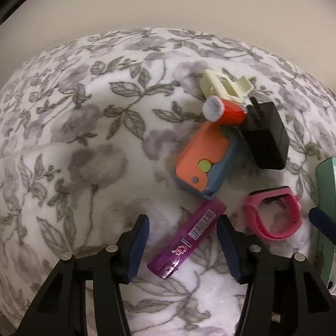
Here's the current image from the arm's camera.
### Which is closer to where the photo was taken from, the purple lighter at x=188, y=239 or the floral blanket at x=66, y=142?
The purple lighter.

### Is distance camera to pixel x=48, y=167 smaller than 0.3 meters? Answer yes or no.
Yes.

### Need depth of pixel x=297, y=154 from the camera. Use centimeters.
14.2 centimeters.

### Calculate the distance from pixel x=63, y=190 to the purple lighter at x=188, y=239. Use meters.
0.128 meters.

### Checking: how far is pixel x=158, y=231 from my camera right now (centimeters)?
12.2 centimeters.

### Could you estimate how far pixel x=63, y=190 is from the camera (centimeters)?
13.6 centimeters.

